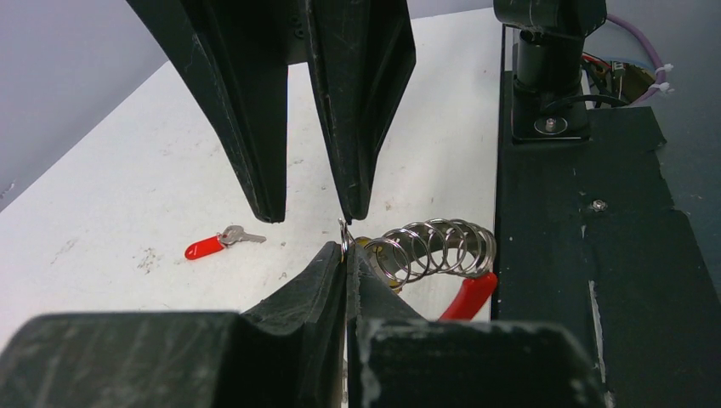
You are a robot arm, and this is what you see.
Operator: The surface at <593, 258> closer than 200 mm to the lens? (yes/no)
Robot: no
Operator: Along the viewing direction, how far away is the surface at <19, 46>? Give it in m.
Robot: Along the camera's viewing axis, the surface at <19, 46> is 0.594 m out.
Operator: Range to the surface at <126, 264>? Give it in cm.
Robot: The range from the camera to the surface at <126, 264> is 40.1 cm.
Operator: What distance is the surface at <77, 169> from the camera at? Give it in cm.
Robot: Looking through the camera, the surface at <77, 169> is about 58.3 cm away.
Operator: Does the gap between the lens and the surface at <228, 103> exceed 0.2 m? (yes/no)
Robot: no
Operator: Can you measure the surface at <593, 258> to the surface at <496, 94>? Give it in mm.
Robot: The segment joining the surface at <593, 258> and the surface at <496, 94> has a length of 237 mm.
